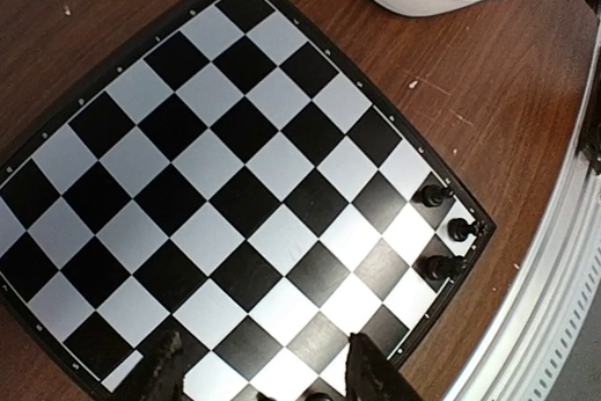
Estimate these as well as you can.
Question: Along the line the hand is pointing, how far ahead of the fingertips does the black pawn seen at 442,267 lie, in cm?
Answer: Approx. 11.9 cm.

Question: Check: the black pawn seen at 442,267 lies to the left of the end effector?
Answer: No.

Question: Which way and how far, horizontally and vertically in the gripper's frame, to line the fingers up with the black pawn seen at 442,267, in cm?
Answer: 11.8 cm right and 8.0 cm down.

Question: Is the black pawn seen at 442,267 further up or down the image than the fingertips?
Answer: Up.

